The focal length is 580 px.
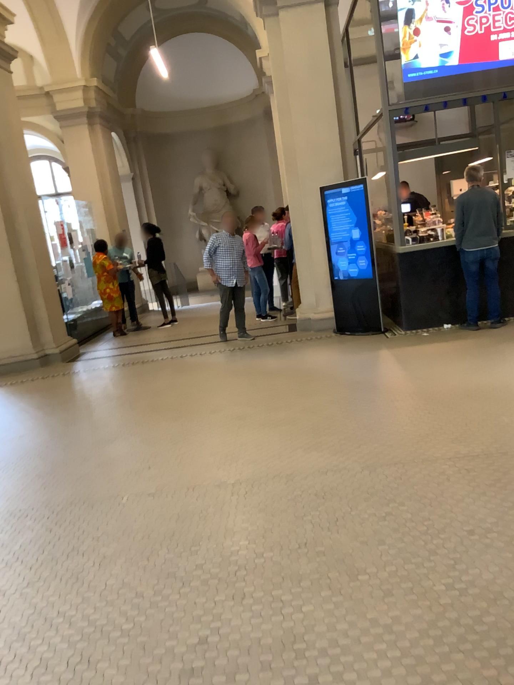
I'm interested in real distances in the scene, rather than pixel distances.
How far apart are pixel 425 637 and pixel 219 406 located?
3048 millimetres

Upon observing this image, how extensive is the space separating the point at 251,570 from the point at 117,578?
0.61 metres

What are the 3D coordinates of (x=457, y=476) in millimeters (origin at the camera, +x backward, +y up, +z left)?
(-3037, -717, -1054)

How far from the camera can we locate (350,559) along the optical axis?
2457 mm

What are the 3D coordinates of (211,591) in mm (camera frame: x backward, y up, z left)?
(-2383, -1039, 192)

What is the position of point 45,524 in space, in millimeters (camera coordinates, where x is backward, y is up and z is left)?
(-3182, -1017, 1174)

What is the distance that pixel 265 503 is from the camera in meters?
3.06

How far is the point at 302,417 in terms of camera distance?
14.1ft

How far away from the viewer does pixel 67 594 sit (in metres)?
2.51

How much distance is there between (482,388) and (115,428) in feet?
9.46

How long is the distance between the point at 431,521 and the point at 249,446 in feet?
4.96

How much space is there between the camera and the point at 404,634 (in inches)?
78.4

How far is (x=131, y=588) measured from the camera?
97.5 inches

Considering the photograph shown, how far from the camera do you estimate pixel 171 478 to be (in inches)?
140

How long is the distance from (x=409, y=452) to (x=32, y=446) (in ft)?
9.42

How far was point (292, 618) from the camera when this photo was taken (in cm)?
215

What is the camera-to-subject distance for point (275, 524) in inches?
111
